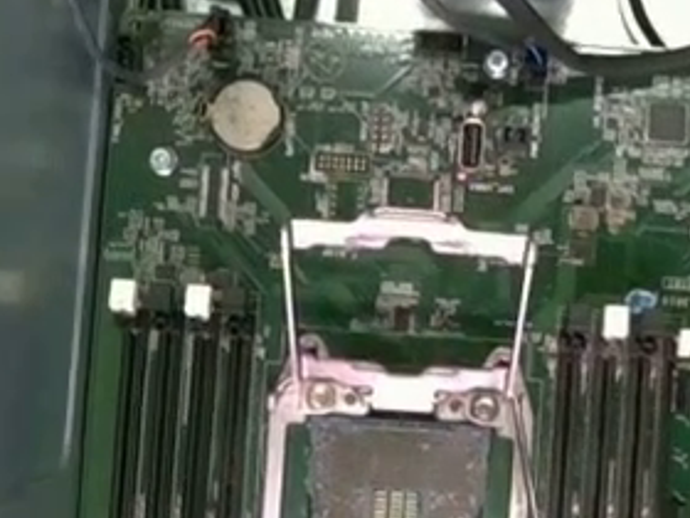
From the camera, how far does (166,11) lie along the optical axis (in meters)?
0.30

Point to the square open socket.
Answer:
[393, 514]

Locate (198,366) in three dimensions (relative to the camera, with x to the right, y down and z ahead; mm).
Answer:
(-41, 31, 283)

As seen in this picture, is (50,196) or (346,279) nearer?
(50,196)

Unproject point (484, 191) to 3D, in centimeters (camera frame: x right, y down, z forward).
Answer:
(4.1, -2.0, 28.5)

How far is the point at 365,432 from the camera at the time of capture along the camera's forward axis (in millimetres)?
279

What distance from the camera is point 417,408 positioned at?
0.904 feet

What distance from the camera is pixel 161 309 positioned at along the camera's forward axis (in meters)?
0.27

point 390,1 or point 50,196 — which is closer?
point 50,196

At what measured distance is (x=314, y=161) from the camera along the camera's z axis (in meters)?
0.29

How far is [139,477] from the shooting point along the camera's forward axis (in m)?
0.29

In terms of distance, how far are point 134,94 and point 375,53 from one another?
71 mm

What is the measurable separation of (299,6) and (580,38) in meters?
0.09

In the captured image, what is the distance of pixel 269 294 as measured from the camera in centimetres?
28.7

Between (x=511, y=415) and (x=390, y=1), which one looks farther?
(x=390, y=1)

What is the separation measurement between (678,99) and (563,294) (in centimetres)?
6.7

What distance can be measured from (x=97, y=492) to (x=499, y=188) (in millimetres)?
145

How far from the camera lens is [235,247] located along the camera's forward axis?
0.949 ft
